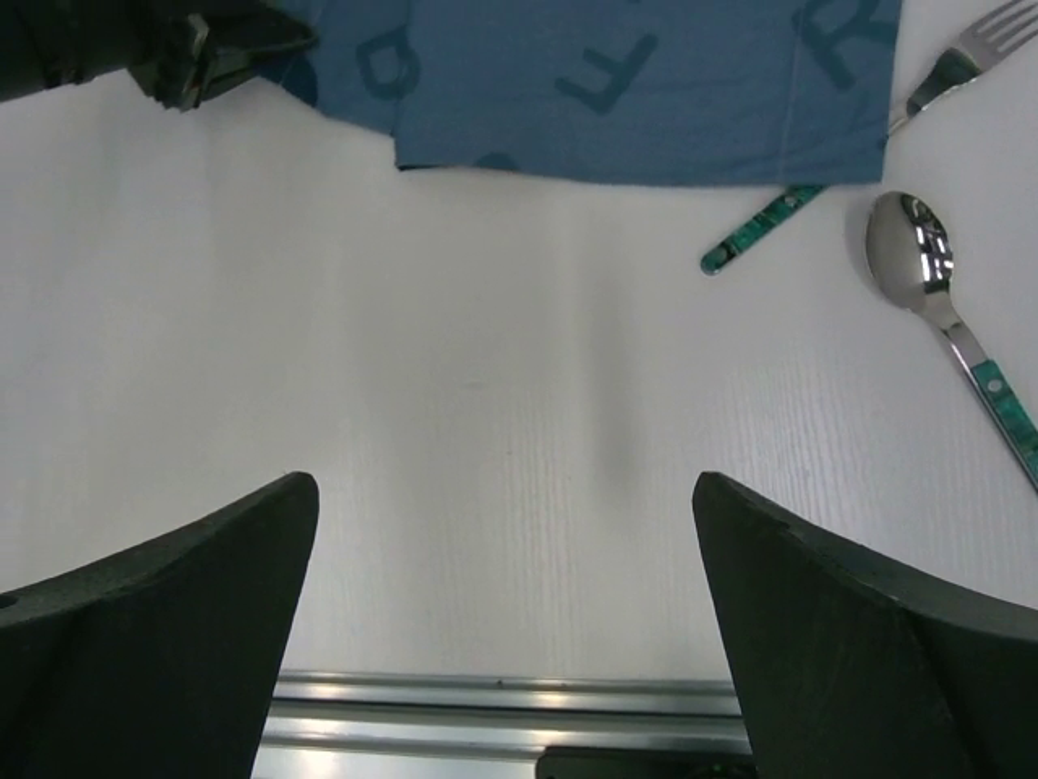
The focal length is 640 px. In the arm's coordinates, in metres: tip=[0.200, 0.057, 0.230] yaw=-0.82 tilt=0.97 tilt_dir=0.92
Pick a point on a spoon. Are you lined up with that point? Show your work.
Spoon: at (910, 244)
Going straight down, the gripper lands at: (596, 461)
Offset right in the image ~ 0.158 m
Offset up in the image ~ 0.109 m
Image right, in the arm's axes = (cos(yaw), sin(yaw)) = (cos(-0.82), sin(-0.82)) = (0.682, -0.731)
Image up, in the arm's axes = (-sin(yaw), cos(yaw)) = (0.731, 0.682)
Move = offset right * image right + offset up * image up = 0.158 * (0.682, -0.731) + 0.109 * (0.731, 0.682) = (0.187, -0.041) m
New position = tip + move = (0.200, 0.057) + (0.187, -0.041) = (0.387, 0.016) m
Distance to move = sqrt(0.187**2 + (-0.041)**2) = 0.191 m
Lined up (within 0.02 m)? 0.191 >= 0.02, so no
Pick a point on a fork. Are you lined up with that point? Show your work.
Fork: at (1007, 28)
Going straight down, the gripper lands at: (596, 461)
Offset right in the image ~ 0.212 m
Offset up in the image ~ 0.223 m
Image right, in the arm's axes = (cos(yaw), sin(yaw)) = (cos(-0.82), sin(-0.82)) = (0.682, -0.731)
Image up, in the arm's axes = (-sin(yaw), cos(yaw)) = (0.731, 0.682)
Move = offset right * image right + offset up * image up = 0.212 * (0.682, -0.731) + 0.223 * (0.731, 0.682) = (0.308, -0.003) m
New position = tip + move = (0.200, 0.057) + (0.308, -0.003) = (0.508, 0.054) m
Distance to move = sqrt(0.308**2 + (-0.003)**2) = 0.308 m
Lined up (within 0.02 m)? 0.308 >= 0.02, so no
